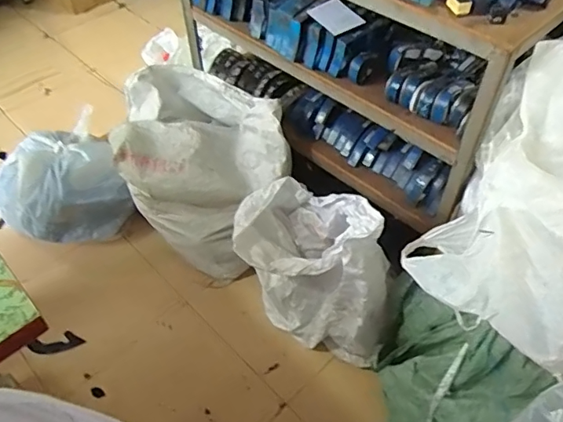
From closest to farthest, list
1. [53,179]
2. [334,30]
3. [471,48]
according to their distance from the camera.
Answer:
[471,48], [334,30], [53,179]

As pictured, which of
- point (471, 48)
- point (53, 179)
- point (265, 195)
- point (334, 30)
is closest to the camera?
point (471, 48)

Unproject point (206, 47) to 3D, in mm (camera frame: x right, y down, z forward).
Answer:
(-323, -710, 2140)

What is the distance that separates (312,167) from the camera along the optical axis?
1.74 metres

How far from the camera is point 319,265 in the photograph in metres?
1.30

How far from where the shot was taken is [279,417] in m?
1.48

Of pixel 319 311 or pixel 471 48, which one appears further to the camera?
pixel 319 311

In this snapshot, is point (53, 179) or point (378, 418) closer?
point (378, 418)

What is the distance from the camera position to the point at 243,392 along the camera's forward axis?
1534mm

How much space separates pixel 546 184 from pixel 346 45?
0.64 meters

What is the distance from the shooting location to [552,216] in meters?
0.86

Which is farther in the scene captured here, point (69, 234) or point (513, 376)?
point (69, 234)

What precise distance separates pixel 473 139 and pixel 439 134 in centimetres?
13.4

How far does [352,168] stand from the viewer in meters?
1.54

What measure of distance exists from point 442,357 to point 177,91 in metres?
1.21

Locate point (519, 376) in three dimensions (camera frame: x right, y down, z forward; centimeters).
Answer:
(48.7, 33.8, 99.8)

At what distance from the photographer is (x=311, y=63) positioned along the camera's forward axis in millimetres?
1376

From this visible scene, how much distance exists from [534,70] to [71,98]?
81.76 inches

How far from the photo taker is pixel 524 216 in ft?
2.94

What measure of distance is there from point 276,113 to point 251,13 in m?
0.31

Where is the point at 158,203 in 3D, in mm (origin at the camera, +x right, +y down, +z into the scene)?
(-415, -25, 1664)

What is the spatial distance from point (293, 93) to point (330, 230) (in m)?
0.54

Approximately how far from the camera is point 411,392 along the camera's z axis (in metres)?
1.21
